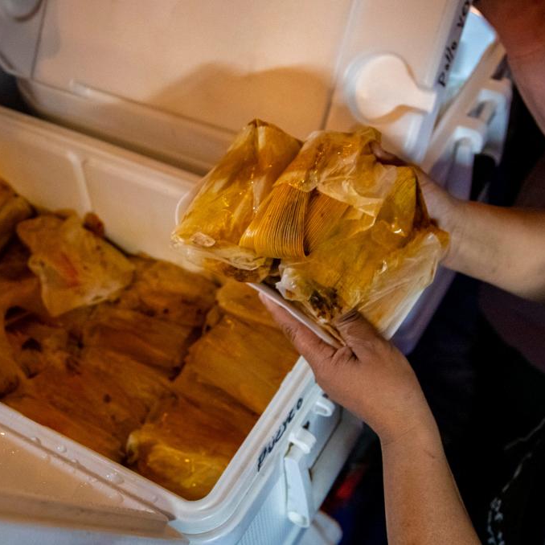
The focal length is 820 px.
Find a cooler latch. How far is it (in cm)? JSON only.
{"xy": [306, 458], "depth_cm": 69.0}
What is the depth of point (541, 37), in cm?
68.2
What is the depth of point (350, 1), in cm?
68.7
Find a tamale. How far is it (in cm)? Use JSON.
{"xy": [368, 259], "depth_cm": 54.7}
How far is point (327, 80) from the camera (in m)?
0.706
